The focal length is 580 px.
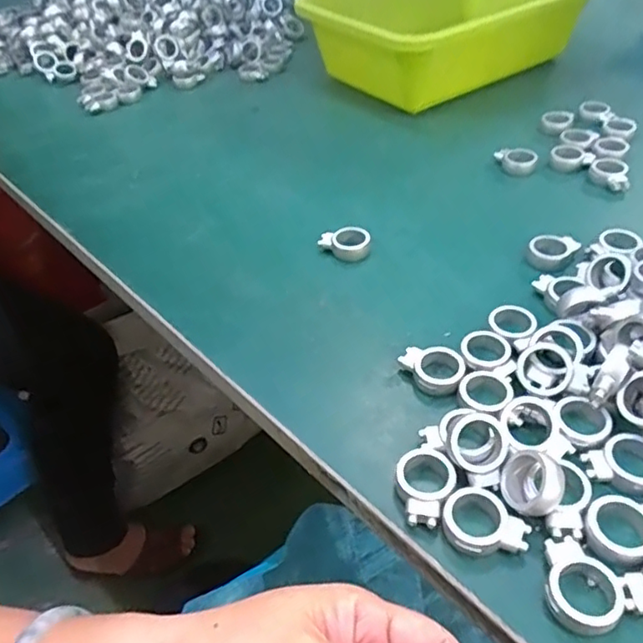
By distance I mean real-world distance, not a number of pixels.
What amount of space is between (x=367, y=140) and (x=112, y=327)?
522mm

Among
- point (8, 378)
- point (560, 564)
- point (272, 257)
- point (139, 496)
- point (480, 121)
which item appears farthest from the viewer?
point (139, 496)

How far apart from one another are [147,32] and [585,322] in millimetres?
575

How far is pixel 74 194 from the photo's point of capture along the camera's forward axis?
1.583ft

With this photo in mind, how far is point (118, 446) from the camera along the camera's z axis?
884 millimetres

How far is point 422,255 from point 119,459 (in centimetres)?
68.7

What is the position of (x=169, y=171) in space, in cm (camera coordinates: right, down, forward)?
(-12.6, -12.4, 47.8)

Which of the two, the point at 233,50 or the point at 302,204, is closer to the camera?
the point at 302,204

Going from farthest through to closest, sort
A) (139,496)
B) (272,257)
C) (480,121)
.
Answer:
(139,496) > (480,121) > (272,257)

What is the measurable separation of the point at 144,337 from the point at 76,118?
0.384 m

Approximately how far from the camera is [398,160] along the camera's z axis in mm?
466

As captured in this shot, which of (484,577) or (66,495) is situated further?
(66,495)

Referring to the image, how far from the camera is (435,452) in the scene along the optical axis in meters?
0.261

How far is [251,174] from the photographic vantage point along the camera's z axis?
47.7cm

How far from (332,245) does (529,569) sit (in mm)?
227

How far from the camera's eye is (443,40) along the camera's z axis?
1.572ft

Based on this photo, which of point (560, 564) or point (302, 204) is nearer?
point (560, 564)

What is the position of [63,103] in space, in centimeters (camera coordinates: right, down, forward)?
(-26.7, -22.5, 59.6)

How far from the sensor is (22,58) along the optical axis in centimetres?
67.4

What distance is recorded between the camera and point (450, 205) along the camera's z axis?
41.9cm

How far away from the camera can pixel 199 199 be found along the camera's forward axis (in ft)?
1.450

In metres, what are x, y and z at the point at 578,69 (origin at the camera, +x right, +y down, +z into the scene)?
(0.262, -0.257, 0.589)

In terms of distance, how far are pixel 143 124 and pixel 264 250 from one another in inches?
10.12
